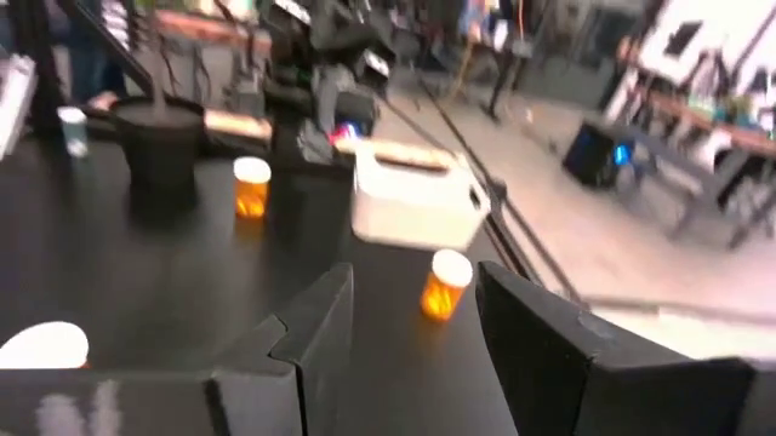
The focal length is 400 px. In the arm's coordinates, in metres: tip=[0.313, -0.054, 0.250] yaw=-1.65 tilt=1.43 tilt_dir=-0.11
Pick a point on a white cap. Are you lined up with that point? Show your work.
White cap: pixel (451, 265)
Where the gripper would land if lowered straight down: below the image
Gap right in the image ≈ 0.112 m
Gap up in the image ≈ 0.282 m
Image right, in the arm's axes = (cos(yaw), sin(yaw)) = (cos(-1.65), sin(-1.65)) = (-0.079, -0.997)
Image up, in the arm's axes = (-sin(yaw), cos(yaw)) = (0.997, -0.079)
Move = gap right · image right + gap up · image up = 0.112 · (-0.079, -0.997) + 0.282 · (0.997, -0.079) = (0.272, -0.134) m
New position = tip + move = (0.313, -0.054) + (0.272, -0.134) = (0.585, -0.188) m
Distance to move = √(0.272² + (-0.134)²) = 0.303 m
Lined up (within 0.02 m)? 0.303 ≥ 0.02, so no
